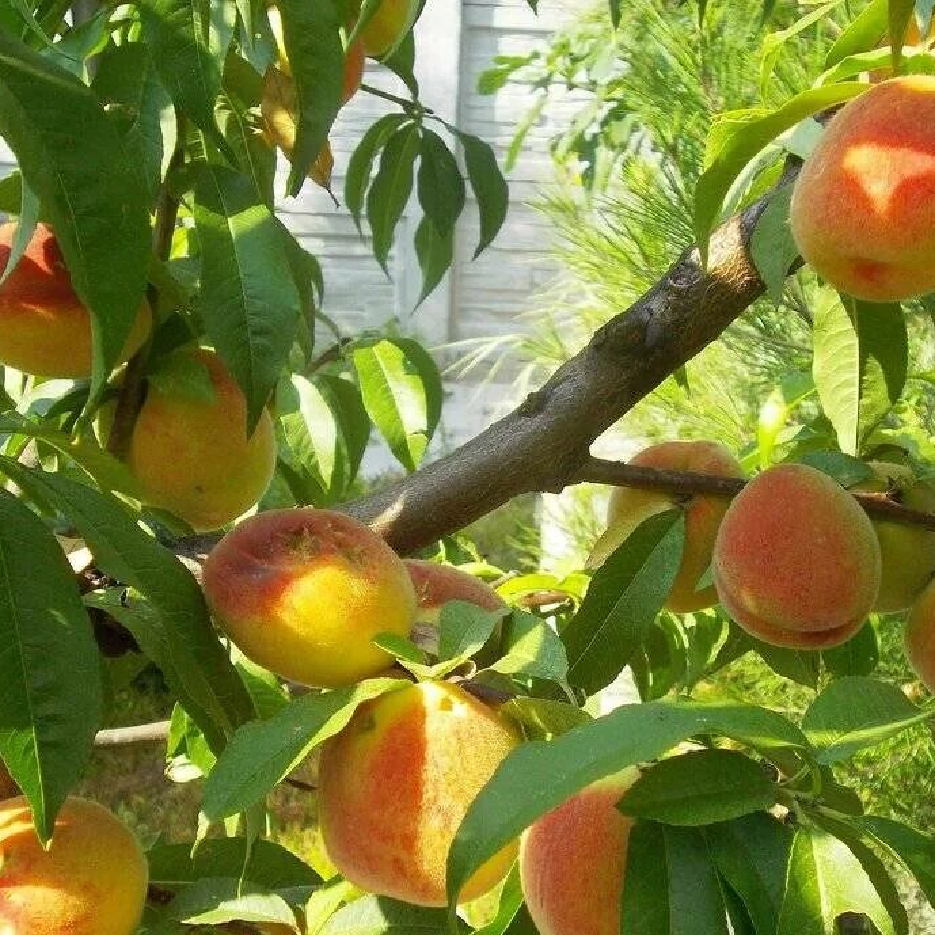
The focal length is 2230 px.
Prompt: how far the small twig @ <867, 500> from the green leaf @ <25, 645>
Options: 44.5 in | 24.9 in | 13.9 in
Response: 13.9 in

Prompt: distance from the peach @ <410, 790> to the point at <118, 232>?
Options: 7.2 in | 4.6 in
Response: 7.2 in

Prompt: What is the distance between the camera and the green leaf @ <25, 645>?
Options: 81.6 in | 25.6 in | 14.3 in | 45.7 in
Response: 25.6 in

Prompt: Estimate how far the point at <125, 211> lies from the point at <609, 395> in the physical scene.
Options: 10.4 in | 4.8 in | 7.1 in | 15.3 in
Response: 10.4 in

